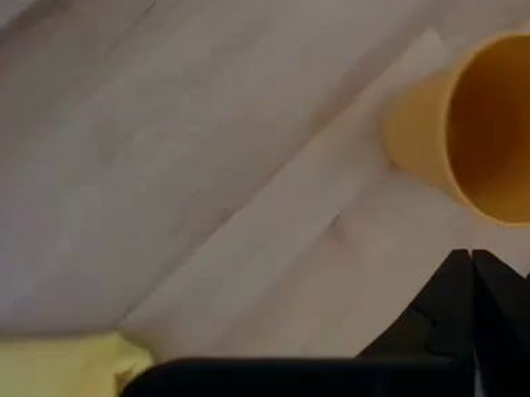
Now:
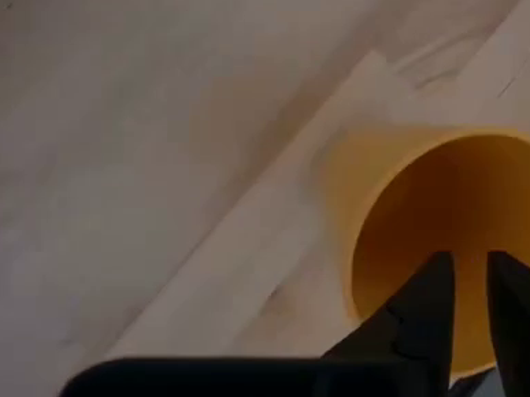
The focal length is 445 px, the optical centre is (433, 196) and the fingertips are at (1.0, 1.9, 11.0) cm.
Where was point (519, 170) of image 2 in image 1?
out of view
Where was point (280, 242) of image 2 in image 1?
[343, 177]
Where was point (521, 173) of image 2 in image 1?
out of view
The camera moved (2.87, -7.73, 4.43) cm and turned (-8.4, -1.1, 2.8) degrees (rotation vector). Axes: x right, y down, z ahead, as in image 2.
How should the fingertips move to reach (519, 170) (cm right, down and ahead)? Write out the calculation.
Same point in image 1: out of view, so can't triangulate
Depth by eye ≈ 16.3 cm
Right of the camera = (x − centre x) × depth / focal length = (519 − 433) × 16.3 / 445 = 3.2 cm
Down from the camera = (y − centre y) × depth / focal length = (170 − 196) × 16.3 / 445 = -1.0 cm
Offset = (right, down, depth) − fingertips = (3.2, -1.0, 16.3) − (1.0, 1.9, 11.0) = (2.2, -2.9, 5.3) cm
Between the fingers? no
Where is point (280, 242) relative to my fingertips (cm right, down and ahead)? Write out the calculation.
Same point in image 1: (343, 177)
Lens distortion: small
Corrected for the turn = (343, 177) rotated by (8.4, 1.1, -2.8) degrees = (348, 115)
Parallax in y = 115 − 242 = -127 px
Pixels from centre = 115 − 196 = -81 px
Depth = (focal length × move down − pixels from centre × move ahead) / parallax = (445 × (-7.73) − (-81) × 4.43) / (-127) = (-3439.85 − (-358.83)) / (-127) = -3081.02 / (-127) = 24.3 cm
Right of the camera = (x − centre x) × depth / focal length = (280 − 433) × 24.3 / 445 = -8.4 cm
Down from the camera = (y − centre y) × depth / focal length = (242 − 196) × 24.3 / 445 = 2.5 cm
Offset = (right, down, depth) − fingertips = (-8.4, 2.5, 24.3) − (1.0, 1.9, 11.0) = (-9.4, 0.6, 13.3) cm
Between the fingers? no
